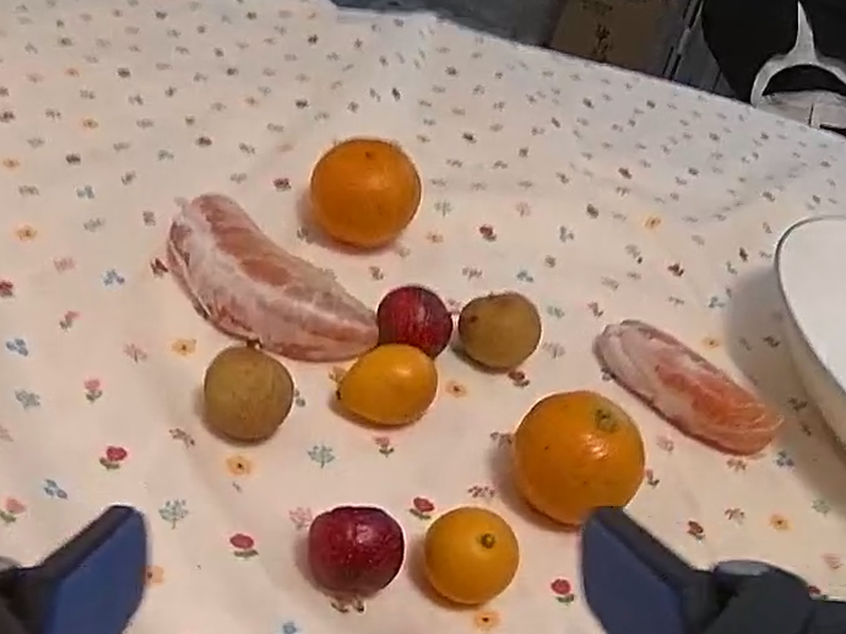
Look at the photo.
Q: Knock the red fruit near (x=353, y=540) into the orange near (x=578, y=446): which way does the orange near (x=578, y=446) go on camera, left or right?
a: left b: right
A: b: right
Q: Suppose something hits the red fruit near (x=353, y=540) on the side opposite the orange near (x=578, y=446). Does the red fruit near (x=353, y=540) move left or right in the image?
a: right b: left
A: a: right
